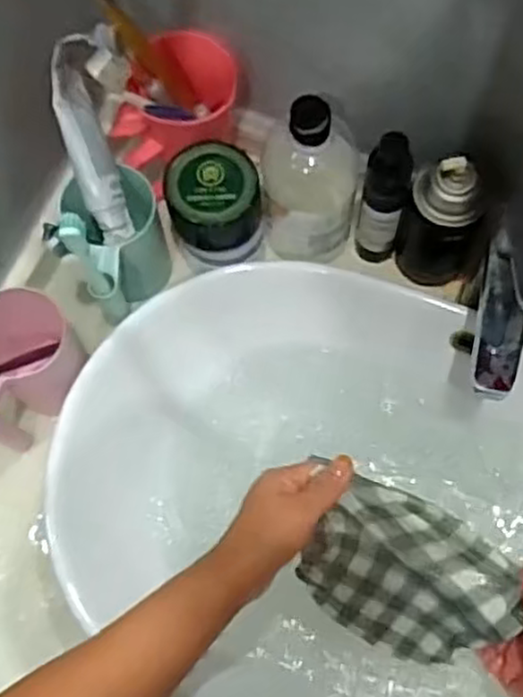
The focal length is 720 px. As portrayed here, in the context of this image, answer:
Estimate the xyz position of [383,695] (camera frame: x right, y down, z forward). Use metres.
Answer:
(0.104, 0.296, 0.562)

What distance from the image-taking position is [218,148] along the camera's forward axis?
0.617m

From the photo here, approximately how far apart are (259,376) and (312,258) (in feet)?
0.383

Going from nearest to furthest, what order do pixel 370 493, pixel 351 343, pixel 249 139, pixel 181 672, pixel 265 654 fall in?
pixel 181 672, pixel 370 493, pixel 265 654, pixel 351 343, pixel 249 139

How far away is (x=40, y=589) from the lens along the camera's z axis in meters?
0.587

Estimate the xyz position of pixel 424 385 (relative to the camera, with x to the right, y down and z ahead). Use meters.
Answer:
(0.148, 0.036, 0.642)

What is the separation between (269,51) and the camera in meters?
0.680

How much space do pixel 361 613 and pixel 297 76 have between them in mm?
461

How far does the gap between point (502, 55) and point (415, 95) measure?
0.254 feet

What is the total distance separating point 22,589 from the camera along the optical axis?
0.587 meters

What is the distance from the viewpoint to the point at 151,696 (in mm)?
389

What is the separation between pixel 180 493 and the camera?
2.045 feet

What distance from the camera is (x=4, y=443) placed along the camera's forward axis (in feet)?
2.088

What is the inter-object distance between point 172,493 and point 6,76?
13.30 inches

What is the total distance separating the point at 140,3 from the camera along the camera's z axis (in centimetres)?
67.3

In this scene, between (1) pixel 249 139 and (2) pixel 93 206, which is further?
(1) pixel 249 139

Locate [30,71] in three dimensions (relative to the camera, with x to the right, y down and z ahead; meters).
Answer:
(-0.172, -0.201, 0.608)

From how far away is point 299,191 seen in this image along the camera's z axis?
61.6 centimetres

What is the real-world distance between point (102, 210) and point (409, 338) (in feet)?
0.908

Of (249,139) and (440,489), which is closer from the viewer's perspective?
(440,489)

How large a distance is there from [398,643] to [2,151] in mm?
494

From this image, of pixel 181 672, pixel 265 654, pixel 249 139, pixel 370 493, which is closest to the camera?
pixel 181 672

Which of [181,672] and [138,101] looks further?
[138,101]
